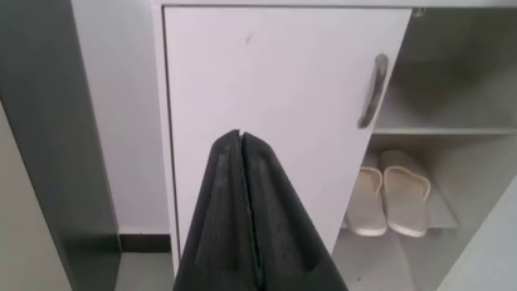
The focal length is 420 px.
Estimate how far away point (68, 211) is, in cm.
67.9
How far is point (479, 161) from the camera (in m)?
0.64
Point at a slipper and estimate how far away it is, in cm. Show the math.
Position in the image: (405, 189)
Endpoints: (384, 195), (429, 191)
Span in the image = √((429 − 384)² + (195 − 191)²) = 45 px
Actual span ≈ 8.1 cm
Depth = focal length × actual span ÷ span in the image = 420 × 8.1 ÷ 45 = 75.6 cm
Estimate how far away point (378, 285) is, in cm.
86.1
